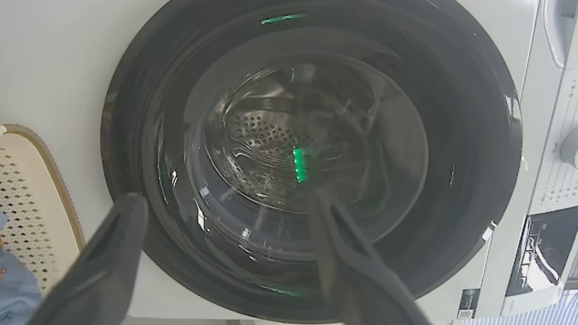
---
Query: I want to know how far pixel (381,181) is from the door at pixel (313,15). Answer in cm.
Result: 24.0
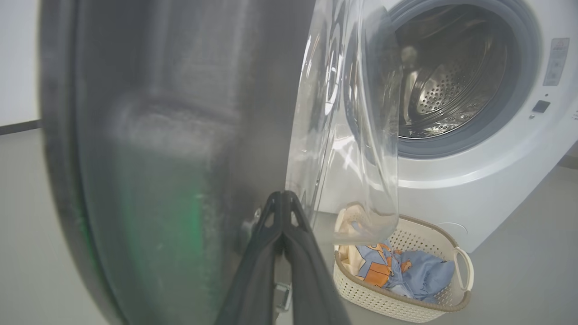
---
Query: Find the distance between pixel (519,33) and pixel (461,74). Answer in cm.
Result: 10.1
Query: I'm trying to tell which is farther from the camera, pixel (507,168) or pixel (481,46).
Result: pixel (507,168)
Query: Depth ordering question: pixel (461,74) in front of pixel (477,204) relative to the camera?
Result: yes
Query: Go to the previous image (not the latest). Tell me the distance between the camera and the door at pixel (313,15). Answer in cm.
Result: 40.8
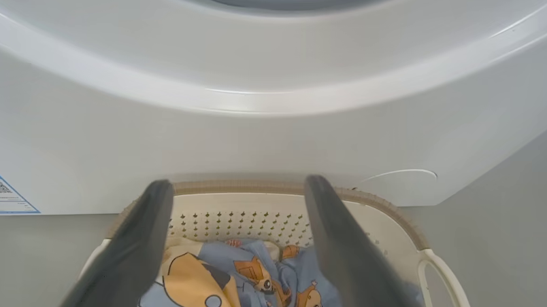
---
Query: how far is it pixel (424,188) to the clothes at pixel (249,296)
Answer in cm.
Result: 24.9
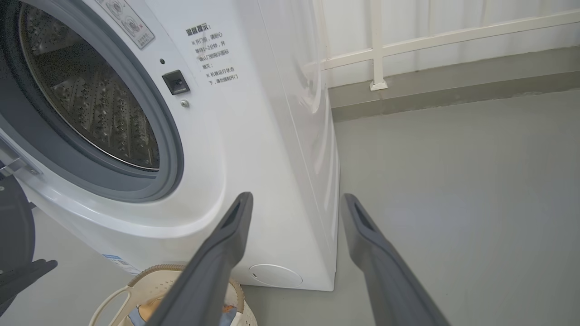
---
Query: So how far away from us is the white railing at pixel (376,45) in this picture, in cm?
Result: 84.9
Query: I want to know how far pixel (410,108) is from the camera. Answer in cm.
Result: 91.9
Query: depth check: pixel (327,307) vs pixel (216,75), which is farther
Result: pixel (327,307)
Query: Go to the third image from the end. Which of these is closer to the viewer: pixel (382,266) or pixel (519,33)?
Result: pixel (519,33)
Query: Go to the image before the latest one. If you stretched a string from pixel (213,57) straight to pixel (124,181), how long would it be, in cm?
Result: 17.2
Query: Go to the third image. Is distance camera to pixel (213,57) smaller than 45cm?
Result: yes
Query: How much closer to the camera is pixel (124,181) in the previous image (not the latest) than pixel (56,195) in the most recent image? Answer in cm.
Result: 8.5
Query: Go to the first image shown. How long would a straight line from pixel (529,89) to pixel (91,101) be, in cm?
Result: 49.3
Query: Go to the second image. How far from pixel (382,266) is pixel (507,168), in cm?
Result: 34.5
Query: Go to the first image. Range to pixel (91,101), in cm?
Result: 47.2
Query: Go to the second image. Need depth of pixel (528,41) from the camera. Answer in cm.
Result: 34.5
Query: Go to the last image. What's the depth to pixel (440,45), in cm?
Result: 90.3
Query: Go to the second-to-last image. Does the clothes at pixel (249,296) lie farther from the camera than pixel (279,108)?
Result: yes
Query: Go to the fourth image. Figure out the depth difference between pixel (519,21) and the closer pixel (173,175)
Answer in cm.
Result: 40.6
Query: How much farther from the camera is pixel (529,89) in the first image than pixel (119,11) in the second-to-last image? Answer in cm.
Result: 28.1
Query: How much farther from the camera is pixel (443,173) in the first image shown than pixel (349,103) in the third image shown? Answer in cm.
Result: 24.4
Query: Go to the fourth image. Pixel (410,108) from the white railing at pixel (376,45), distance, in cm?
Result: 29.5
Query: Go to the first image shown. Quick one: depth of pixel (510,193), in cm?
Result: 49.8
